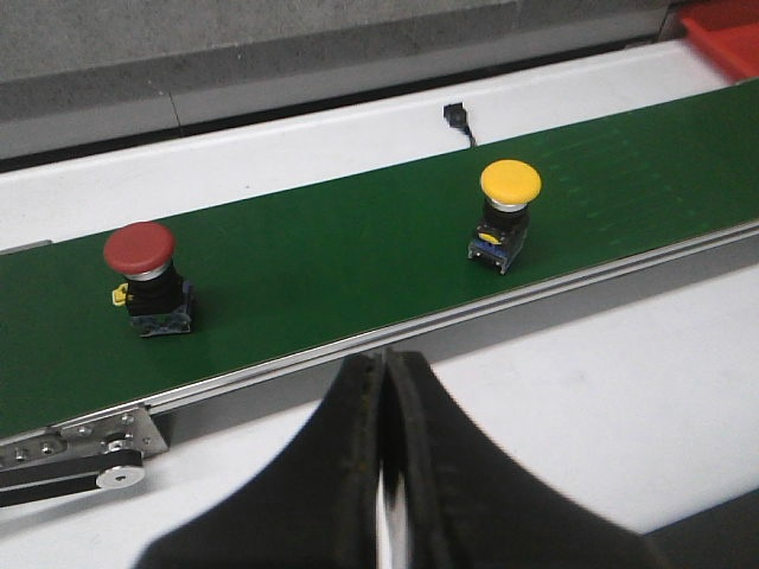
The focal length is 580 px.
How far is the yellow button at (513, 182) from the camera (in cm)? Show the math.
True size: about 3.7 cm
Edges: (480, 182), (541, 182)
Size in pixels = 541 - 480 = 61 px
Distance = focal length * true size / size in pixels = 580 * 3.7 / 61 = 35.2 cm
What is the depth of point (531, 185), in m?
0.364
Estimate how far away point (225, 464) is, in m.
0.399
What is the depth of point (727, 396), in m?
0.431
